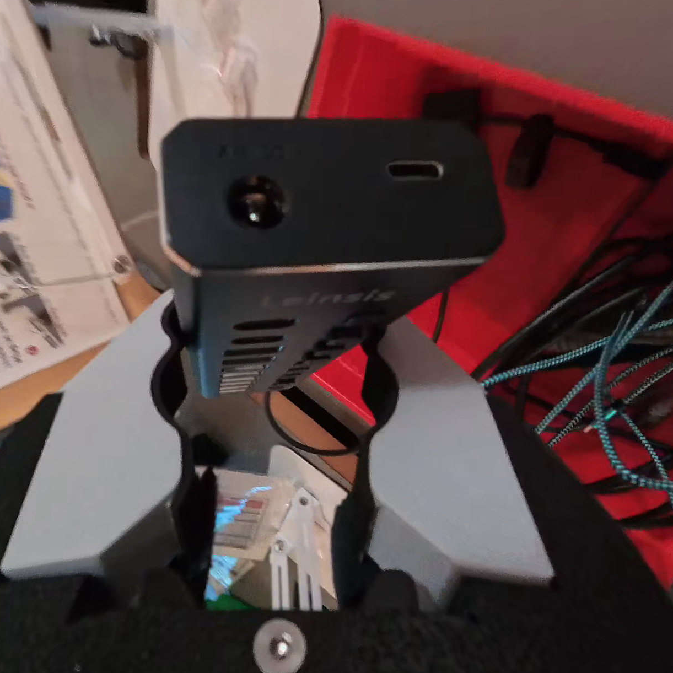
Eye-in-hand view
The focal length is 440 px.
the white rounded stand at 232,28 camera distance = 34.2 cm
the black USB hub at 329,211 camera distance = 6.2 cm
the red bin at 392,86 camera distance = 26.7 cm
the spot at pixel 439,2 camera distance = 27.0 cm
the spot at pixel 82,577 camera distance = 5.6 cm
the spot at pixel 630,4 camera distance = 23.3 cm
